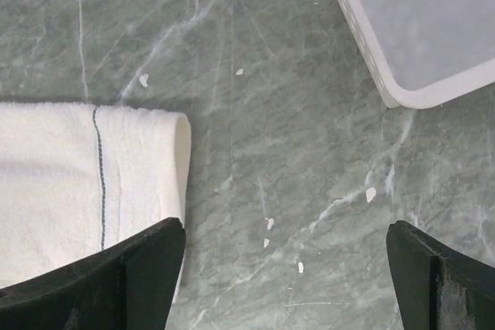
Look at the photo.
The white towel at pixel (24, 166) lies at roughly 31.1 cm from the camera.
The sideways correction needed to align the end effector with the white towel at pixel (24, 166) is 21.9 cm left.
